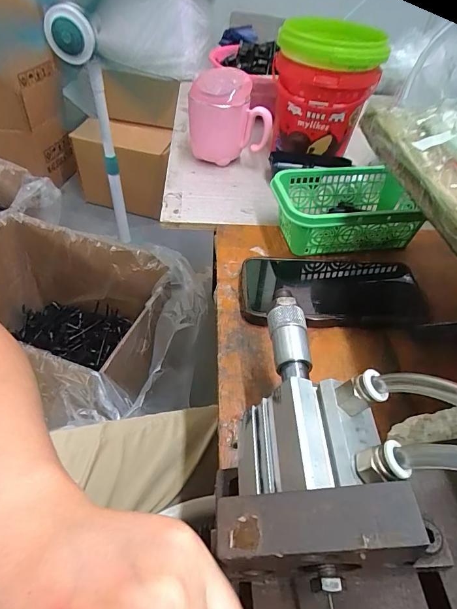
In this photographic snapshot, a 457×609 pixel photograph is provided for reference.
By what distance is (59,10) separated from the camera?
78.2 centimetres

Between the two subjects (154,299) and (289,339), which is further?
(154,299)

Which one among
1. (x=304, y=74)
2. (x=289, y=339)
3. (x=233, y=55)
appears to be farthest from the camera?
(x=233, y=55)

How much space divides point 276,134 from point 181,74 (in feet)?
3.573

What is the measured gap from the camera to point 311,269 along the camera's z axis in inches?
15.40

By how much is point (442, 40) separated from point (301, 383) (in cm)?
47.8

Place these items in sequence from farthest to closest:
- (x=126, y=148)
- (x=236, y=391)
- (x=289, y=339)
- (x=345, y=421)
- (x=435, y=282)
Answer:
(x=126, y=148), (x=435, y=282), (x=236, y=391), (x=289, y=339), (x=345, y=421)

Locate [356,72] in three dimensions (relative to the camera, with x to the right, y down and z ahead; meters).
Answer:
(0.150, -0.270, 0.428)

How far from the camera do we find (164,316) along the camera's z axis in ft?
2.121

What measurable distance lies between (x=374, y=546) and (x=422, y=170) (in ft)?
0.732

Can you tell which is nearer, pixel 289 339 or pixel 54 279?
pixel 289 339

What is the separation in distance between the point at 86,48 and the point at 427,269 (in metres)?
0.846

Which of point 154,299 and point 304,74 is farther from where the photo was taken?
point 154,299

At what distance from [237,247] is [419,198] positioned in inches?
7.45

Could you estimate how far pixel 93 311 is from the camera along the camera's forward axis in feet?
3.204

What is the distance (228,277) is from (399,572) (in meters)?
0.254

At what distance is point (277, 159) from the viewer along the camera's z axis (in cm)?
49.4

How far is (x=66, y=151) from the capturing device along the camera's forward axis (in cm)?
162.5

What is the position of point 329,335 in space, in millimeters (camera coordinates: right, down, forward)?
(88, 27, 319)

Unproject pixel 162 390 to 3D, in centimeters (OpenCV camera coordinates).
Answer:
(-9.7, 12.6, 53.9)

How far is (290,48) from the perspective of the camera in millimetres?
428

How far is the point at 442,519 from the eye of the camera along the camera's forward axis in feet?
0.570

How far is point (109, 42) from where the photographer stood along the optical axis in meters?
1.549
